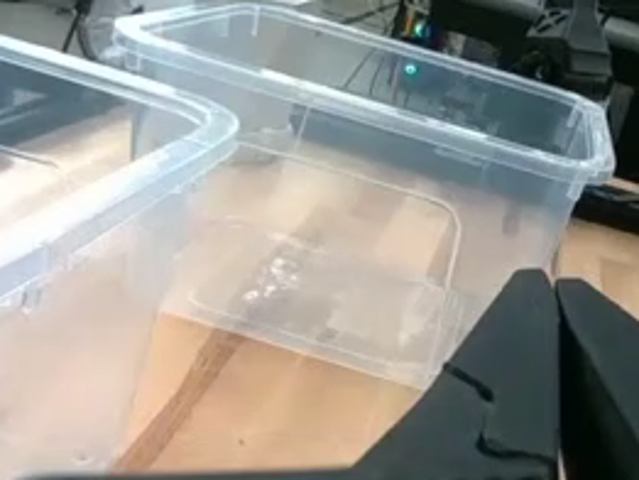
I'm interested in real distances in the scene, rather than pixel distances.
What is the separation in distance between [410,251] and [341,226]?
39 mm

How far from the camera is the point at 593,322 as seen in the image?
8.6 centimetres

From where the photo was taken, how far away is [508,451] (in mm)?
61

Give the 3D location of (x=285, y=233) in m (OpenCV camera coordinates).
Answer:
(-0.016, -0.004, 0.438)

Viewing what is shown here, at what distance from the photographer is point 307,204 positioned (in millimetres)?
426

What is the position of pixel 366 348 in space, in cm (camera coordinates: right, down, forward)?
(2.8, 6.1, 45.7)

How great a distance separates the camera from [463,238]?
400 mm

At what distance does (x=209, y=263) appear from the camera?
1.532 feet

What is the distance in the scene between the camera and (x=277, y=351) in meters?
0.47

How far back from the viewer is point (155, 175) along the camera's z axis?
0.935 ft

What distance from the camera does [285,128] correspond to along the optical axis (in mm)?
415

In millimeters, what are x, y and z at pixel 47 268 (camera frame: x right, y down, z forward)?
(-71, 7, 235)

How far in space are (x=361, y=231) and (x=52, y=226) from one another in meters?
0.20

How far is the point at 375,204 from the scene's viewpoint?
1.353 ft

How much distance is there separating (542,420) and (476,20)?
1154 mm
